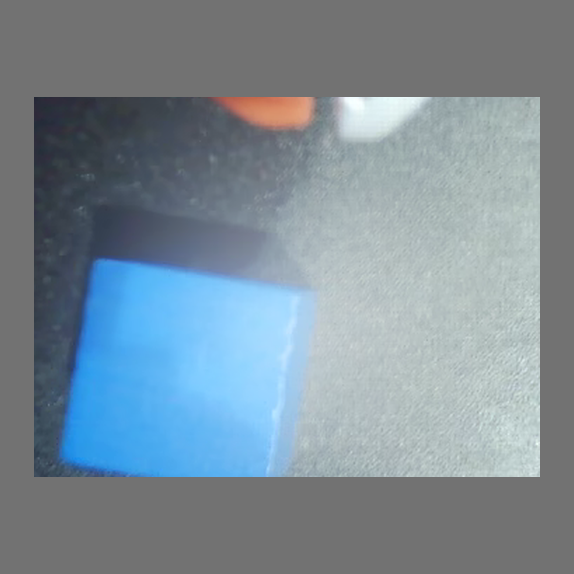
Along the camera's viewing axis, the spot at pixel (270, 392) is 0.09 metres out.
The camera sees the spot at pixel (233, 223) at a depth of 0.11 metres.
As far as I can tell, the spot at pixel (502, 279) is 0.11 metres from the camera.
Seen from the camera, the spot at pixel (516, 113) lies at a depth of 0.11 metres.
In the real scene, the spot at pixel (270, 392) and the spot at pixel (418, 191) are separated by 0.03 metres, point to point.
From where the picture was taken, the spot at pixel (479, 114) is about 0.11 metres away.
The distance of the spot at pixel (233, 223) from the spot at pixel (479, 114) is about 0.03 metres.
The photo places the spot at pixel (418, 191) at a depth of 0.11 metres.
